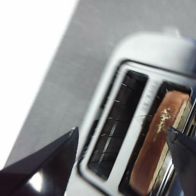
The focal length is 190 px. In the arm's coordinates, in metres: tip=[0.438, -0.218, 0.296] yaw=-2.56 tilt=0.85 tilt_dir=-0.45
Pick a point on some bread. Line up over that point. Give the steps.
Bread: pixel (160, 137)
Where the gripper would land: (151, 140)
Gap right in the image ≈ 0.008 m
Gap up in the image ≈ 0.002 m
Image right, in the arm's axes = (cos(yaw), sin(yaw)) = (cos(-2.56), sin(-2.56)) = (-0.836, -0.549)
Image up, in the arm's axes = (-sin(yaw), cos(yaw)) = (0.549, -0.836)
Move = gap right × image right + gap up × image up = 0.008 × (-0.836, -0.549) + 0.002 × (0.549, -0.836) = (-0.006, -0.006) m
New position = tip + move = (0.438, -0.218) + (-0.006, -0.006) = (0.432, -0.224) m
Distance to move = √((-0.006)² + (-0.006)²) = 0.008 m
Lined up to begin with (within 0.02 m)? 0.008 < 0.02, so yes
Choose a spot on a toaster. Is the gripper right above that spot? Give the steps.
Toaster: pixel (162, 48)
Where the gripper would land: (151, 140)
Gap right in the image ≈ 0.006 m
Gap up in the image ≈ 0.116 m
Image right, in the arm's axes = (cos(yaw), sin(yaw)) = (cos(-2.56), sin(-2.56)) = (-0.836, -0.549)
Image up, in the arm's axes = (-sin(yaw), cos(yaw)) = (0.549, -0.836)
Move = gap right × image right + gap up × image up = 0.006 × (-0.836, -0.549) + 0.116 × (0.549, -0.836) = (0.059, -0.100) m
New position = tip + move = (0.438, -0.218) + (0.059, -0.100) = (0.497, -0.318) m
Distance to move = √(0.059² + (-0.100)²) = 0.116 m
Lined up (within 0.02 m)? 0.116 ≥ 0.02, so no
